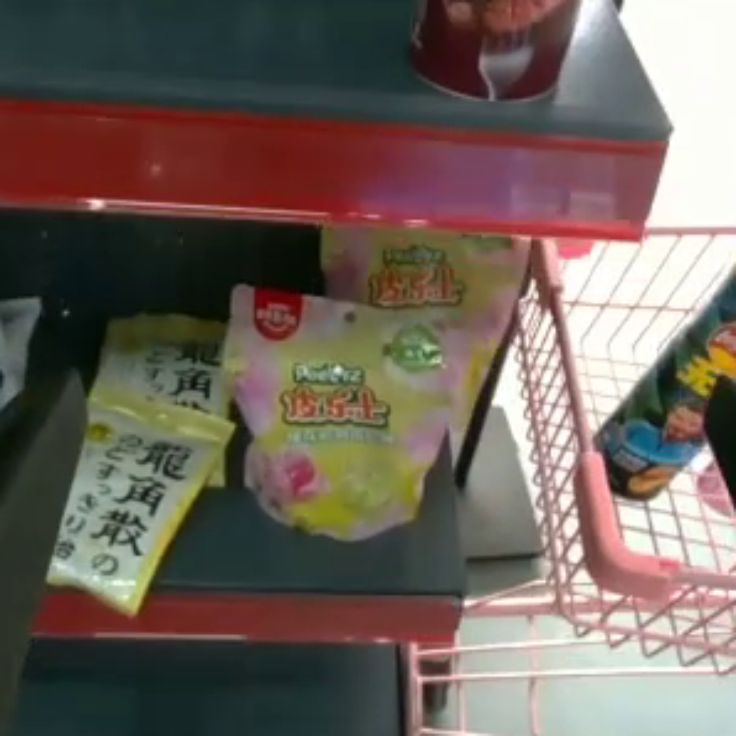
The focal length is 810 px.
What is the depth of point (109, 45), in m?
0.324
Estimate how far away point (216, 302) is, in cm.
78.1
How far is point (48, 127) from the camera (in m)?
0.306
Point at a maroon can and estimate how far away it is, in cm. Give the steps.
Pixel: (495, 28)
Edges: (413, 41), (569, 41)
Size in the image = 569 - 413 = 156 px
Actual size ~ 6.0 cm
Distance from the camera = focal length * actual size / size in the image = 810 * 6.0 / 156 = 31.2 cm
